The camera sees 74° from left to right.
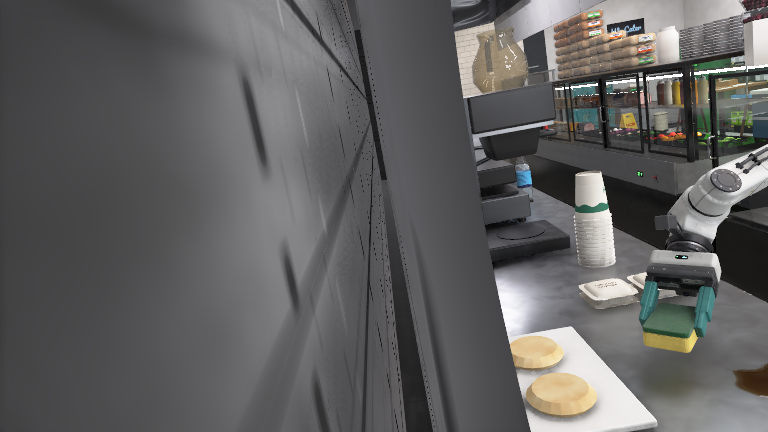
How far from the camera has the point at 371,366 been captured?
1.224m

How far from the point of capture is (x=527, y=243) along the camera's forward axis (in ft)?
4.645

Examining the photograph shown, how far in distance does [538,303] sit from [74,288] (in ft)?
3.427

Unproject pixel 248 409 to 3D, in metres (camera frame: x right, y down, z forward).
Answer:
(-0.089, 0.127, 0.334)

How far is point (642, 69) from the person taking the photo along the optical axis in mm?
3374

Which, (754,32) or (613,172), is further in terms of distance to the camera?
(613,172)

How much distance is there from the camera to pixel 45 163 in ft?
0.582

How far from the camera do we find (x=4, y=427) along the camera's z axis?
0.461ft

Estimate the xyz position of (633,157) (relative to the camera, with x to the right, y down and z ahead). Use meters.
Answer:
(1.724, -0.404, 3.503)

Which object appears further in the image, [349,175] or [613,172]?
[613,172]

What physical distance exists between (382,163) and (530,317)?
948.6 cm

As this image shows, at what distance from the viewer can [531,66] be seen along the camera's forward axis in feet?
33.079

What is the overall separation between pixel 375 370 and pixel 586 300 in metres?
0.558

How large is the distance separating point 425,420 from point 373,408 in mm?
1399

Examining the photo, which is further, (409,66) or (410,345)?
(410,345)

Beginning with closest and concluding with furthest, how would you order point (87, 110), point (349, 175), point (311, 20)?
point (87, 110) < point (311, 20) < point (349, 175)

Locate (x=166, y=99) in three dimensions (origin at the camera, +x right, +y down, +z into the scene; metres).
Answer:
(-0.125, -0.067, 0.292)

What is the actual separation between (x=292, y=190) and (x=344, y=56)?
251.7cm

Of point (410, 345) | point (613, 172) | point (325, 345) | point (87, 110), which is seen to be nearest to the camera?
point (87, 110)

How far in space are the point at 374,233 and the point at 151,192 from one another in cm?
246.6

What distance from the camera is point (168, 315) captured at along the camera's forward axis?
9.74 inches

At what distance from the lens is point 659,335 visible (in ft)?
2.511

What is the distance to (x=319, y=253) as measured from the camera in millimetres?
744
